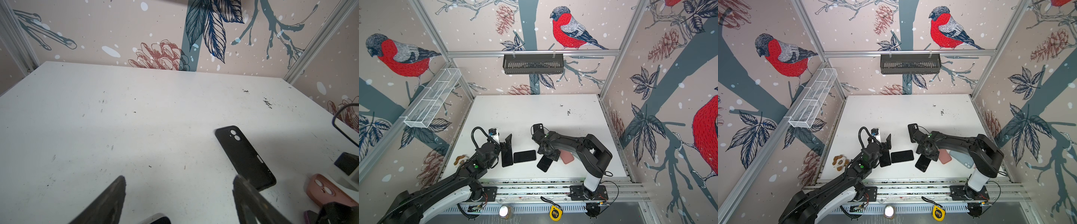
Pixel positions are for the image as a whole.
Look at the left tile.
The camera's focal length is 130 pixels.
1. Exercise: find the lateral displacement from the fingertips to the empty black phone case at pixel (245, 157). Tell me briefly.
About 16.5 cm to the right, I think.
2. gripper pushed 30 cm where it points... still short of the empty black phone case at pixel (245, 157)? Answer yes or no.
No
